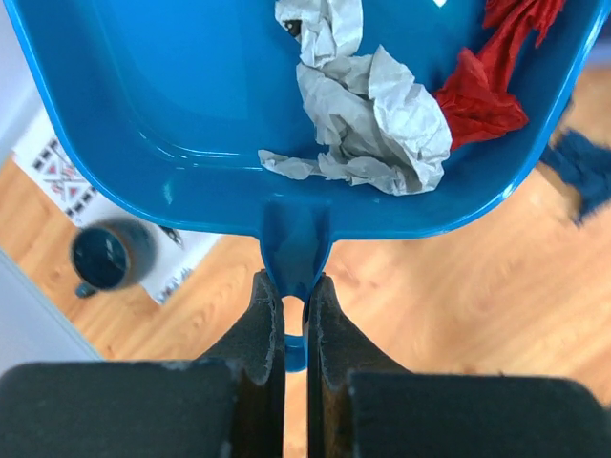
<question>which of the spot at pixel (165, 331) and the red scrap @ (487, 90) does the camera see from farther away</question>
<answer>the spot at pixel (165, 331)</answer>
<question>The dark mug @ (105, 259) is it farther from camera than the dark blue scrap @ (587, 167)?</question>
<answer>yes</answer>
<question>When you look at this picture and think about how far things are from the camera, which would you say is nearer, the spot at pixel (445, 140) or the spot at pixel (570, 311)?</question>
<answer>the spot at pixel (445, 140)</answer>
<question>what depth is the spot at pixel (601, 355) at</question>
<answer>16.7 in</answer>
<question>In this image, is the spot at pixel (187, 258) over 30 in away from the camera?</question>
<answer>no</answer>
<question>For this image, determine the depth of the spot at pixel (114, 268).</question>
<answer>19.0 in</answer>
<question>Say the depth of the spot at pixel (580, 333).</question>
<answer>16.7 in</answer>
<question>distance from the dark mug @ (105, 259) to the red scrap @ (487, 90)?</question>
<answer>18.6 in</answer>
